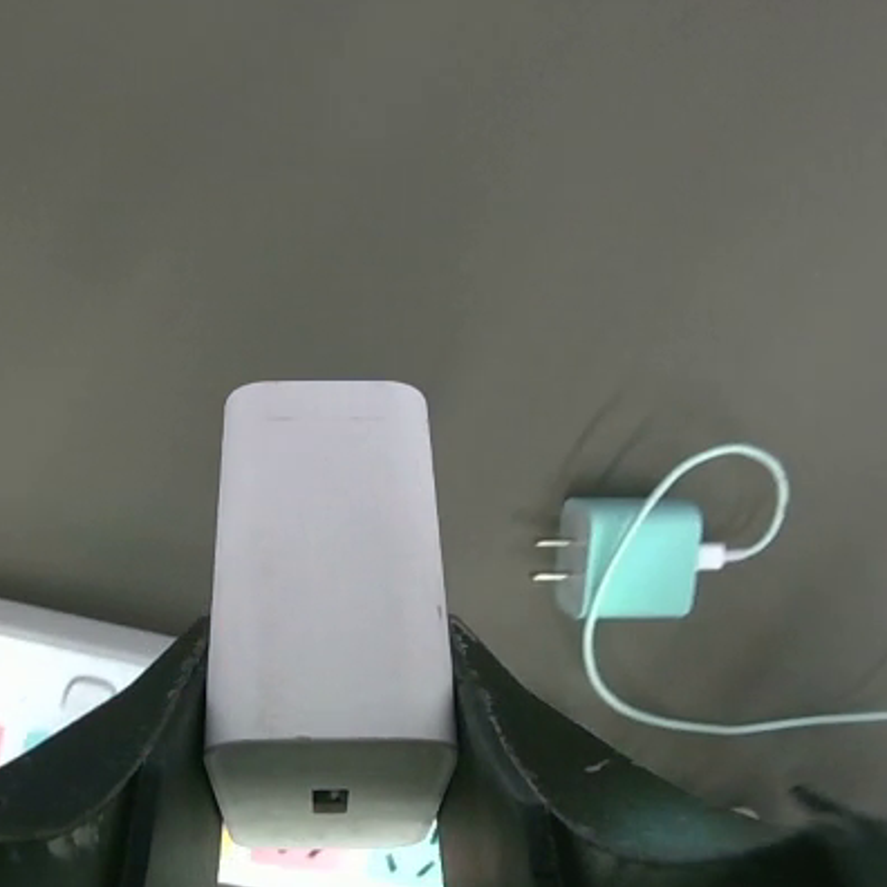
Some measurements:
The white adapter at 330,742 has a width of 1 inch.
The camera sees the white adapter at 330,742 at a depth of 4 inches.
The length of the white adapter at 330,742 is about 3 inches.
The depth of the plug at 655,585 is 12 inches.
